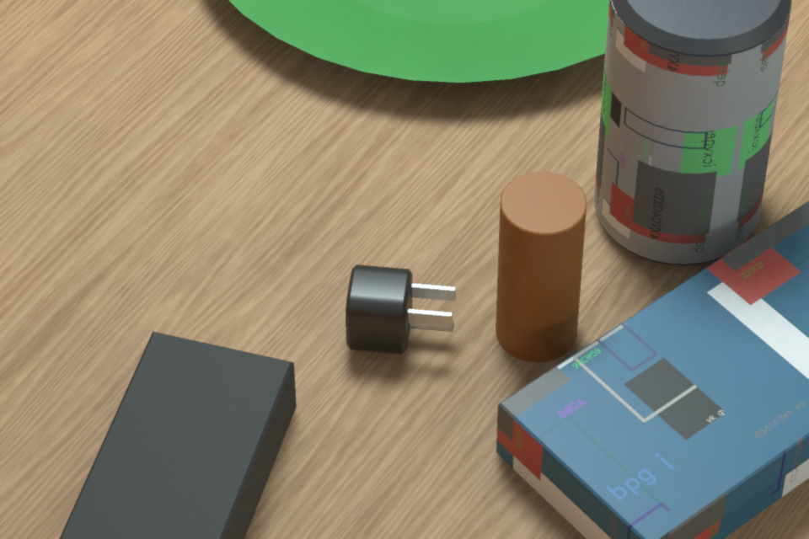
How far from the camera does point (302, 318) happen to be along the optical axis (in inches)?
39.06

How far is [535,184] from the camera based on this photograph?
3.075ft

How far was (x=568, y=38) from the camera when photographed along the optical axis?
1073 millimetres

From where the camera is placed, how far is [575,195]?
36.76 inches

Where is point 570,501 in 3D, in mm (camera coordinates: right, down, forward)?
(59, 83, 918)

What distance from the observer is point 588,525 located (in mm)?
916

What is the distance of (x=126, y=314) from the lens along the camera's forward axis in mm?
994

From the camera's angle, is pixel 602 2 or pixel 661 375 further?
pixel 602 2

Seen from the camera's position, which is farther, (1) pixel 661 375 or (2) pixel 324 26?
(2) pixel 324 26

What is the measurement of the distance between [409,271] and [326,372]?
5.0 cm

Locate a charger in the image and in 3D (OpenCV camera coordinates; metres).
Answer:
(390,309), at (-0.005, 0.015, 0.959)

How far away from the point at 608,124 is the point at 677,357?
97mm

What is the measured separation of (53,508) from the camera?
933 mm

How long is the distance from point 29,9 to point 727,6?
330 millimetres

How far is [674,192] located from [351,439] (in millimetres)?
154

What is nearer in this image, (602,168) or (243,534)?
(243,534)

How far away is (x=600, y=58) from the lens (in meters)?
1.086

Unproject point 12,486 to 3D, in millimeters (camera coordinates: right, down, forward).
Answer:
(-143, 79, 940)
